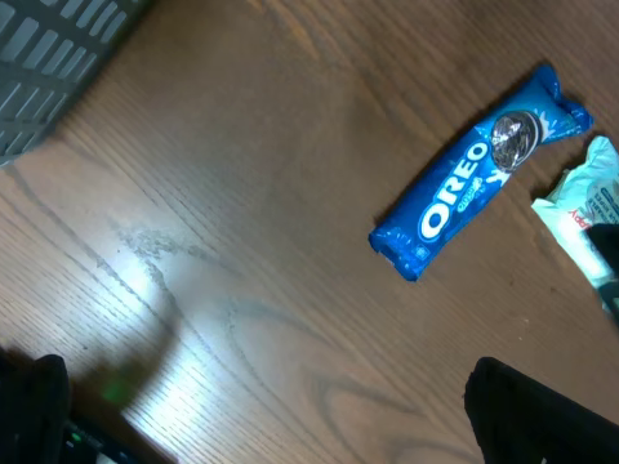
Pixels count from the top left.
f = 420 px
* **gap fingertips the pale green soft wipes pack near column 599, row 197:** 387 mm
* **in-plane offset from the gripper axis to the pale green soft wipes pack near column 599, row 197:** right by 283 mm and down by 56 mm
